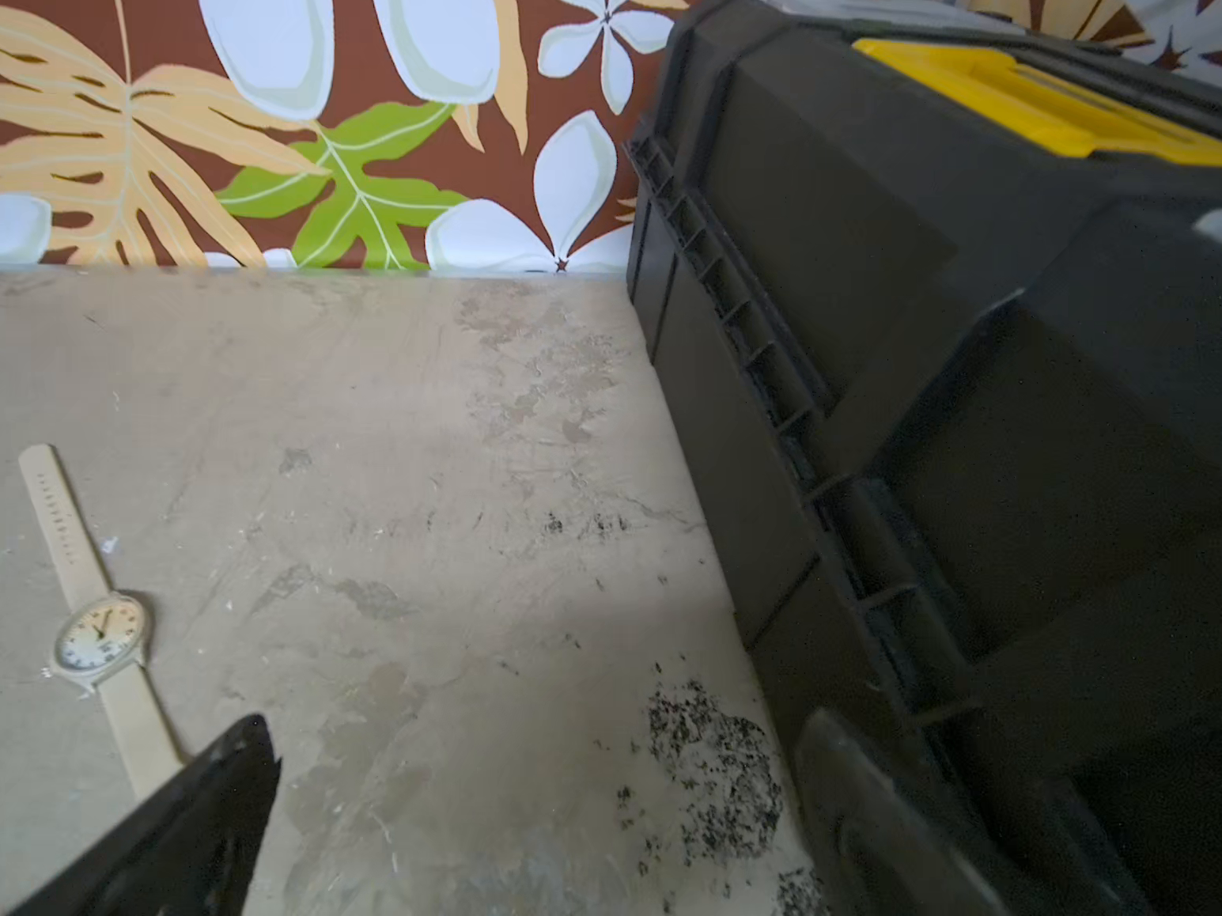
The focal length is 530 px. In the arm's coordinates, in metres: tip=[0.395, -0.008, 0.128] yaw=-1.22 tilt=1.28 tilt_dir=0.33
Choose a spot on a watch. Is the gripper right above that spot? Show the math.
Watch: pixel (102, 637)
Where the gripper would land: (510, 882)
Offset right in the picture: about -0.169 m
Offset up in the picture: about 0.069 m
Picture right, in the arm's axes = (cos(yaw), sin(yaw)) = (cos(-1.22), sin(-1.22)) = (0.344, -0.939)
Picture up, in the arm's axes = (-sin(yaw), cos(yaw)) = (0.939, 0.344)
Move = offset right * picture right + offset up * picture up = -0.169 * (0.344, -0.939) + 0.069 * (0.939, 0.344) = (0.007, 0.182) m
Target = tip + move = (0.395, -0.008) + (0.007, 0.182) = (0.402, 0.174) m
Distance to move = sqrt(0.007^2 + 0.182^2) = 0.182 m
Lined up (within 0.02 m)? 0.182 >= 0.02, so no
